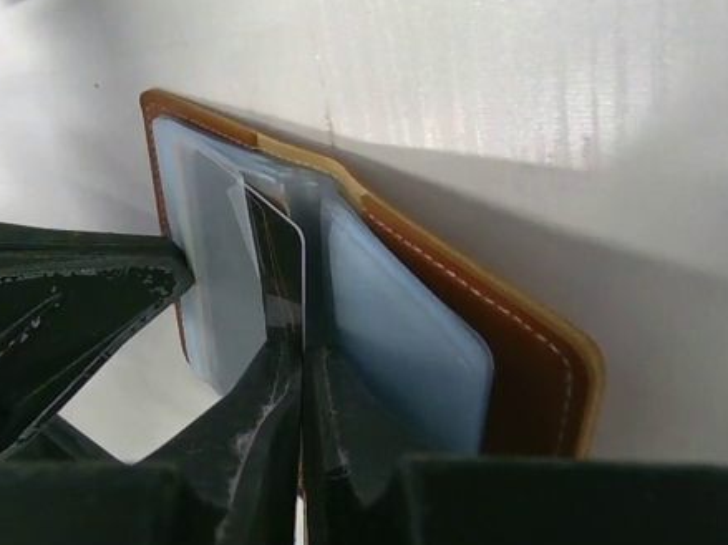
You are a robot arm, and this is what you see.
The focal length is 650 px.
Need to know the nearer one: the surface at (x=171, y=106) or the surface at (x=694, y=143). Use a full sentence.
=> Comparing the surface at (x=171, y=106) and the surface at (x=694, y=143), the smaller distance from the camera belongs to the surface at (x=694, y=143).
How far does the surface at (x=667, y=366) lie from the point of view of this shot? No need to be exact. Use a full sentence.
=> From where the picture was taken, the surface at (x=667, y=366) is about 12 cm away.
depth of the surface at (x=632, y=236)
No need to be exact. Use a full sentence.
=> Relative to the camera, the surface at (x=632, y=236) sits at a depth of 11 cm.
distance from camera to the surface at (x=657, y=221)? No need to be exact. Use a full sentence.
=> Looking through the camera, the surface at (x=657, y=221) is about 11 cm away.
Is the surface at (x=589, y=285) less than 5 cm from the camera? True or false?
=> False
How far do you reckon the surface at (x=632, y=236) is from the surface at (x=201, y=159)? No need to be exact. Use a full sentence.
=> The surface at (x=632, y=236) and the surface at (x=201, y=159) are 11 cm apart.
